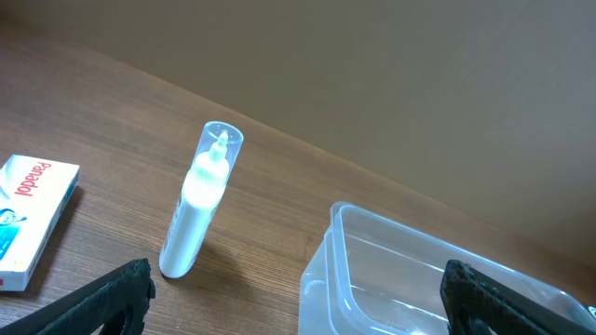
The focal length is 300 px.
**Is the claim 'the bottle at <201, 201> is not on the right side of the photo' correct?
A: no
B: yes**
B

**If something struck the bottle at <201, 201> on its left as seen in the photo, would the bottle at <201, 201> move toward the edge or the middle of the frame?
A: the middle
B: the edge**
A

